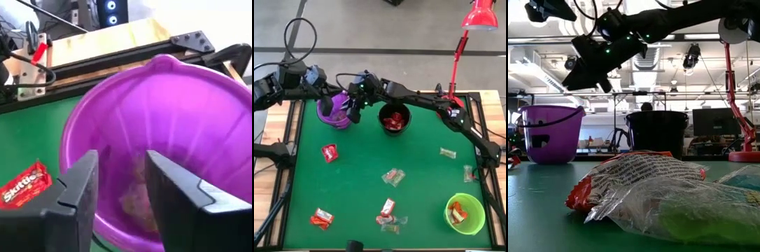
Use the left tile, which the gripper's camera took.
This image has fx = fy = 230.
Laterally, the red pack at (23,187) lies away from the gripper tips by 121 mm to the left.
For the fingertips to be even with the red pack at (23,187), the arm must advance 160 mm.
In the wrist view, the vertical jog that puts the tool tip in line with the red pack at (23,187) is 131 mm down.
